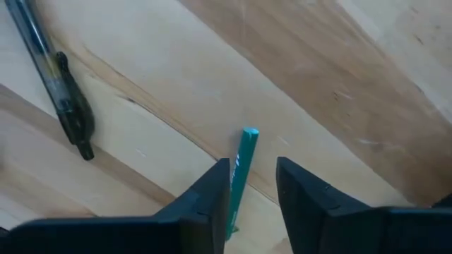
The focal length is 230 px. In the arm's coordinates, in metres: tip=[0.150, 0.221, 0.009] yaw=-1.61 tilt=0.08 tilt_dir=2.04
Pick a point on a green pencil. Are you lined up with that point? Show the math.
Green pencil: at (243, 159)
Where the gripper would land: (252, 149)
Gap right in the image ≈ -0.005 m
Gap up in the image ≈ -0.006 m
Image right, in the arm's axes = (cos(yaw), sin(yaw)) = (cos(-1.61), sin(-1.61)) = (-0.039, -0.999)
Image up, in the arm's axes = (-sin(yaw), cos(yaw)) = (0.999, -0.039)
Move = gap right × image right + gap up × image up = -0.005 × (-0.039, -0.999) + (-0.006) × (0.999, -0.039) = (-0.006, 0.005) m
Goal = tip + move = (0.150, 0.221) + (-0.006, 0.005) = (0.144, 0.226) m
Distance to move = √((-0.006)² + 0.005²) = 0.008 m
Lined up (within 0.02 m)? 0.008 < 0.02, so yes
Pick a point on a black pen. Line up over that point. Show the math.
Black pen: at (67, 106)
Where the gripper would land: (252, 149)
Gap right in the image ≈ -0.093 m
Gap up in the image ≈ 0.025 m
Image right, in the arm's axes = (cos(yaw), sin(yaw)) = (cos(-1.61), sin(-1.61)) = (-0.039, -0.999)
Image up, in the arm's axes = (-sin(yaw), cos(yaw)) = (0.999, -0.039)
Move = gap right × image right + gap up × image up = -0.093 × (-0.039, -0.999) + 0.025 × (0.999, -0.039) = (0.029, 0.092) m
Goal = tip + move = (0.150, 0.221) + (0.029, 0.092) = (0.179, 0.313) m
Distance to move = √(0.029² + 0.092²) = 0.096 m
Lined up before the move (within 0.02 m)? 0.096 ≥ 0.02, so no
